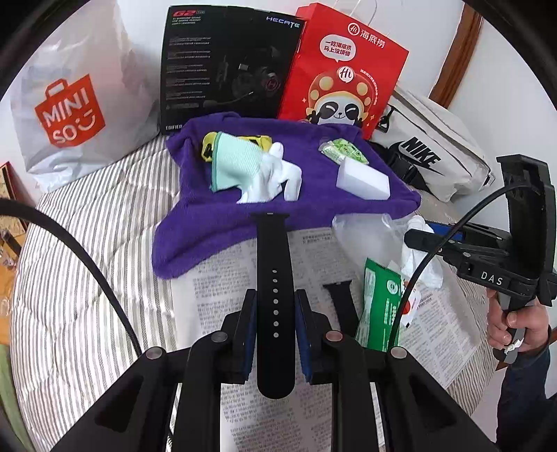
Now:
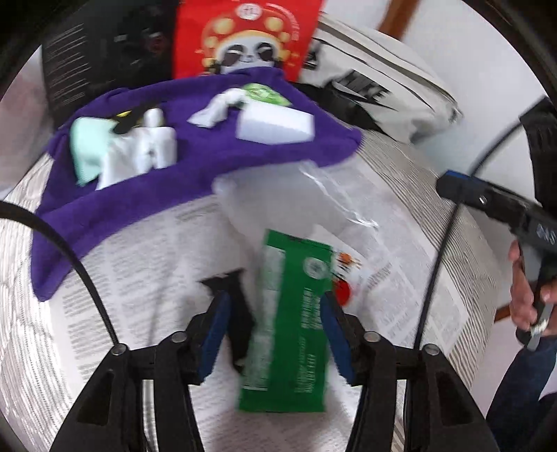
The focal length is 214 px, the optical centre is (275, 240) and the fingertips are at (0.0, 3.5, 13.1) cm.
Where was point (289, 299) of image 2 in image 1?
[378, 303]
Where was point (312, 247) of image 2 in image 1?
[389, 273]
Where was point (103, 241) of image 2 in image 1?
[241, 242]
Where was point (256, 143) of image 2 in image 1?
[350, 194]
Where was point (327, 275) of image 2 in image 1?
[397, 292]
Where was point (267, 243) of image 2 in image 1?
[365, 266]
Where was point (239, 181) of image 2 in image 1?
[347, 222]
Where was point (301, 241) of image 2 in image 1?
[383, 268]
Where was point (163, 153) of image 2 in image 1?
[295, 188]
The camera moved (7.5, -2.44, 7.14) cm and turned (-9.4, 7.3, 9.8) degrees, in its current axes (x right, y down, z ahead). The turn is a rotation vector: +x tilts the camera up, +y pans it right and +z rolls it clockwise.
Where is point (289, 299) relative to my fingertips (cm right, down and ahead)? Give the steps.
Same point in image 1: (378, 303)
Lens distortion: too large to triangulate
Depth ≈ 13.8 cm
Right of the camera = (x - centre x) · depth / focal length = (289 - 275) · 13.8 / 214 = 0.9 cm
Down from the camera = (y - centre y) · depth / focal length = (299 - 240) · 13.8 / 214 = 3.8 cm
Offset = (right, down, depth) - fingertips = (0.9, 3.8, 13.8) - (0.0, 3.5, 13.1) = (0.9, 0.3, 0.7) cm
Would the fingertips close on that exact spot? maybe
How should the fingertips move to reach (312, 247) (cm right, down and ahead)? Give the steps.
Same point in image 1: (389, 273)
Lens distortion: too large to triangulate
Depth ≈ 16.1 cm
Right of the camera = (x - centre x) · depth / focal length = (312 - 275) · 16.1 / 214 = 2.8 cm
Down from the camera = (y - centre y) · depth / focal length = (247 - 240) · 16.1 / 214 = 0.5 cm
Offset = (right, down, depth) - fingertips = (2.8, 0.5, 16.1) - (0.0, 3.5, 13.1) = (2.8, -3.0, 3.0) cm
Would the fingertips close on that exact spot? no
